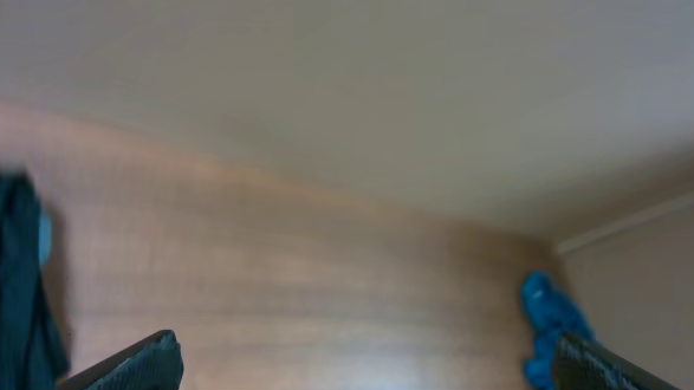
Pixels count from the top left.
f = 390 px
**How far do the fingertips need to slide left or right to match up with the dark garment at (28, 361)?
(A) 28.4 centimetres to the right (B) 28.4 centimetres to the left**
(B) 28.4 centimetres to the left

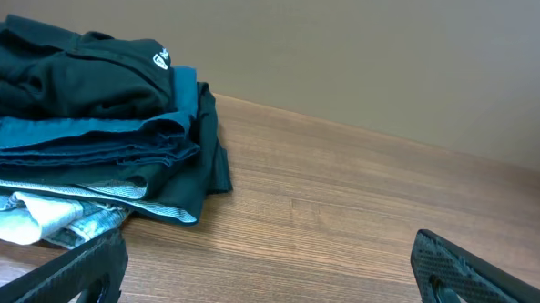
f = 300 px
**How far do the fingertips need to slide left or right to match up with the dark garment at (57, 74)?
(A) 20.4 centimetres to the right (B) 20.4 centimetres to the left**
(B) 20.4 centimetres to the left

